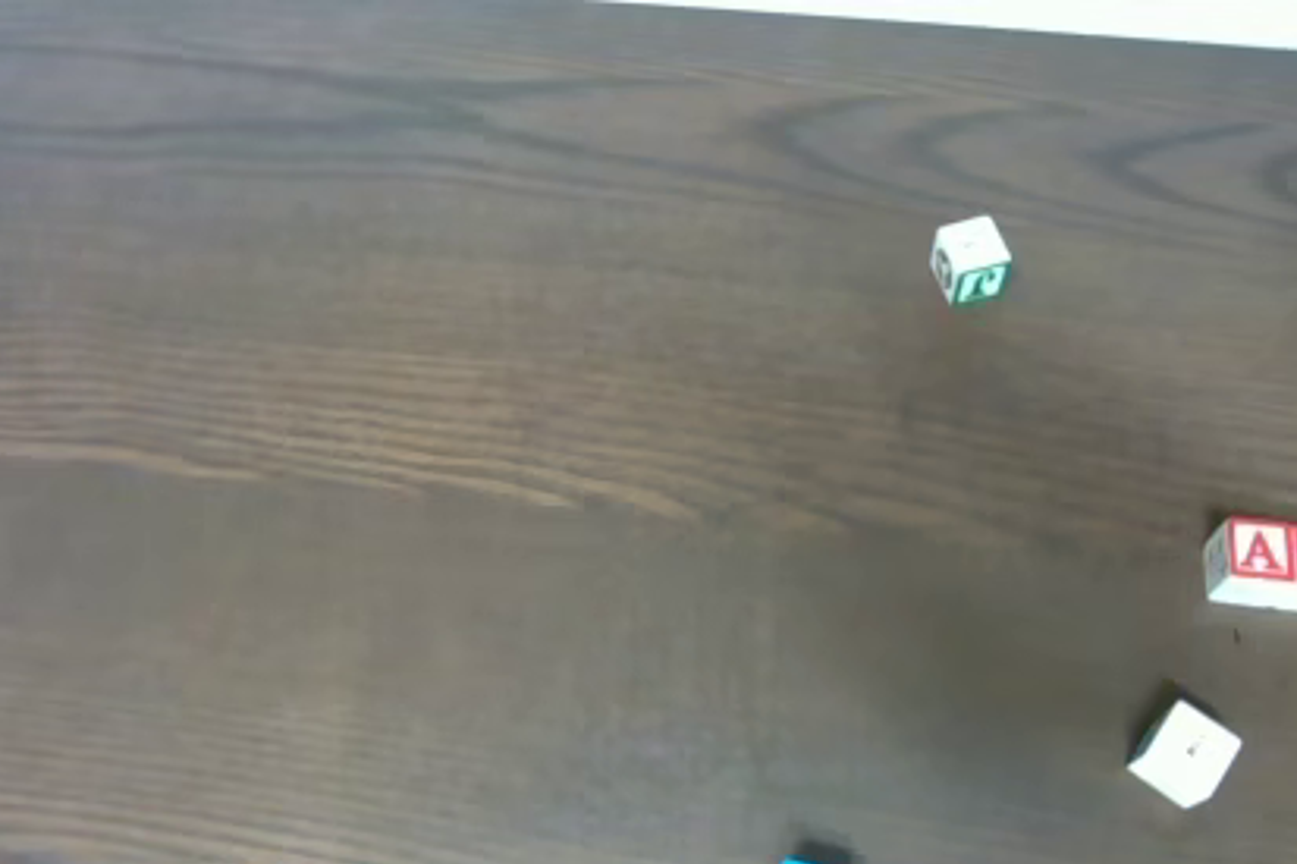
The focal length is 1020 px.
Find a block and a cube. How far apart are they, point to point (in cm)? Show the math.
Block: at (1185, 752), depth ≈ 42.2 cm
Cube: at (968, 249), depth ≈ 52.2 cm
Difference in the image plane ≈ 25.0 cm
Depth difference = 52.2 - 42.2 = 10.0 cm
Straight-line distance = sqrt(difference in the image plane^2 + depth difference^2) = sqrt(25.0^2 + 10.0^2) = 26.9 cm
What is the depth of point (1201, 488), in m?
0.50
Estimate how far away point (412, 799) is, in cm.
44.4
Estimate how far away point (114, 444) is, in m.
0.51
